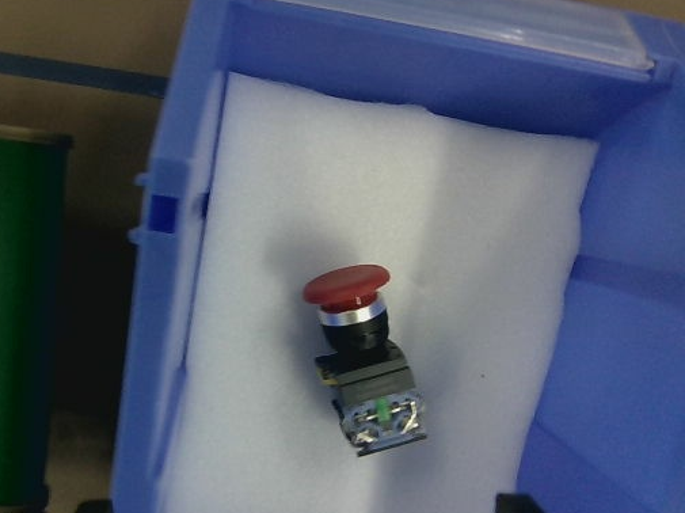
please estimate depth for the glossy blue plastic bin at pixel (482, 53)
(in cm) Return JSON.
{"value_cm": 24}
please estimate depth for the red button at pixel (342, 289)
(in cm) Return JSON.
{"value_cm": 26}
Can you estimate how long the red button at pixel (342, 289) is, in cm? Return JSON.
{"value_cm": 4}
